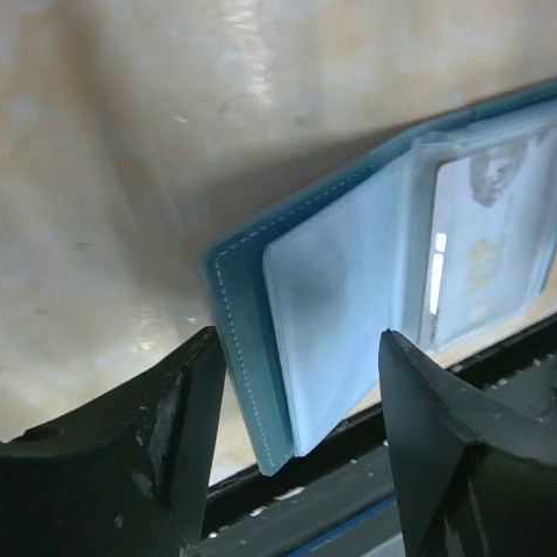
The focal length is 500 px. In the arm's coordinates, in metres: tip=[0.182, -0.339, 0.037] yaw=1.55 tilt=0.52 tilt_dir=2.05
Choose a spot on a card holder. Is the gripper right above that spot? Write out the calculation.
Card holder: at (322, 272)
Going straight down, the gripper lands at: (298, 343)
Error right in the picture ≈ 0.007 m
Error up in the picture ≈ 0.024 m
Picture right, in the arm's axes = (cos(yaw), sin(yaw)) = (cos(1.55), sin(1.55)) = (0.021, 1.000)
Picture up, in the arm's axes = (-sin(yaw), cos(yaw)) = (-1.000, 0.021)
Move = error right · picture right + error up · picture up = 0.007 · (0.021, 1.000) + 0.024 · (-1.000, 0.021) = (-0.024, 0.008) m
Target = tip + move = (0.182, -0.339) + (-0.024, 0.008) = (0.158, -0.331) m
Length of the move = √((-0.024)² + 0.008²) = 0.025 m
Lined up (within 0.02 m)? 0.025 ≥ 0.02, so no
